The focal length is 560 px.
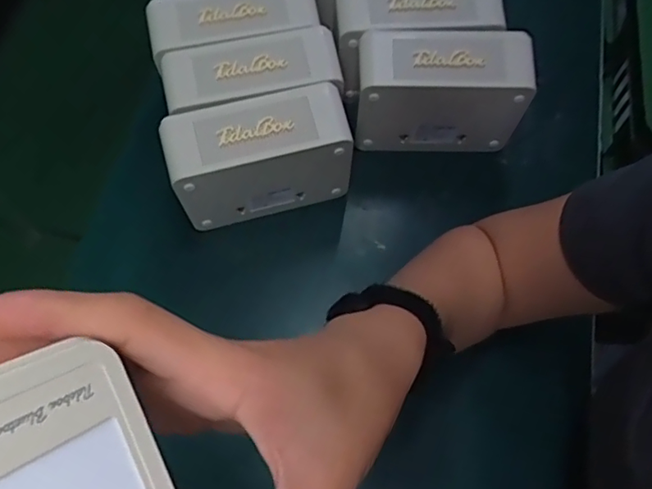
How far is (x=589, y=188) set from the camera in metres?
0.322

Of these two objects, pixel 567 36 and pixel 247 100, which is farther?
pixel 567 36

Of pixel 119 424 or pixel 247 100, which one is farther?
pixel 247 100

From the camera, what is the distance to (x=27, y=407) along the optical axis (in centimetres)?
13.4

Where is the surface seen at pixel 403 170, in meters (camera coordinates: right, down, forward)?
(0.071, -0.068, 0.513)

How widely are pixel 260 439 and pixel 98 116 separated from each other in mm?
445

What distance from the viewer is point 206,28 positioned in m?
0.444

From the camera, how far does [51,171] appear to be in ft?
1.877

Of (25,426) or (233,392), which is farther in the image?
(233,392)

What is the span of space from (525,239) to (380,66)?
0.169 meters

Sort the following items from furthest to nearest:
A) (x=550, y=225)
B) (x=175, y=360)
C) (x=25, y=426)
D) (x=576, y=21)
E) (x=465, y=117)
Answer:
(x=576, y=21) → (x=465, y=117) → (x=550, y=225) → (x=175, y=360) → (x=25, y=426)

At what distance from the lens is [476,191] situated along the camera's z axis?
0.521m

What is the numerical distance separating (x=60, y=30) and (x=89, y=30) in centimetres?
3.4

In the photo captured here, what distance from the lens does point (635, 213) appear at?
28.7cm

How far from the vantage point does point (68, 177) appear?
22.53 inches

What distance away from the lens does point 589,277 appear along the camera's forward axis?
318 mm

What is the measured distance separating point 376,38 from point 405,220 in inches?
6.61

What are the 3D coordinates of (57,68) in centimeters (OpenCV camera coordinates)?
(-24.8, -16.3, 51.9)

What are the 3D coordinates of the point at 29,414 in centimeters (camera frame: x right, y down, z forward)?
(-7.1, 4.1, 13.4)

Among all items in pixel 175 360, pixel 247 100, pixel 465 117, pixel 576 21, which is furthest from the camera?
pixel 576 21

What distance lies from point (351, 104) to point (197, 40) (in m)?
0.160

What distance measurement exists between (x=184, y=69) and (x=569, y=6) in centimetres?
41.6

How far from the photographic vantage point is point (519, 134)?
1.612 ft
